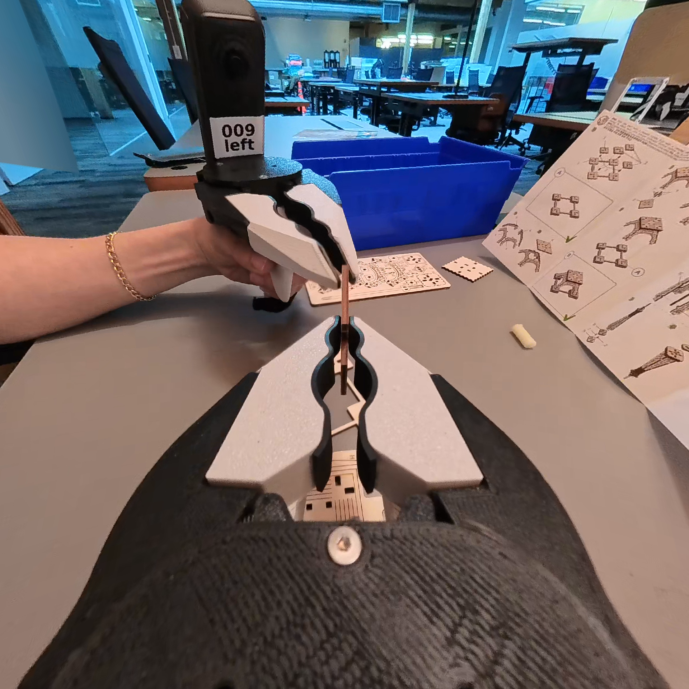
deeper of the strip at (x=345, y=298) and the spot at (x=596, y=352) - The spot at (x=596, y=352).
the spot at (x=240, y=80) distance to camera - 0.187 metres.
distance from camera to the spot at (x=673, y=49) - 1.156 metres.
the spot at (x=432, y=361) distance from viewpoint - 0.254 metres.
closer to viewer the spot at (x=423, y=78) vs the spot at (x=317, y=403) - The spot at (x=317, y=403).
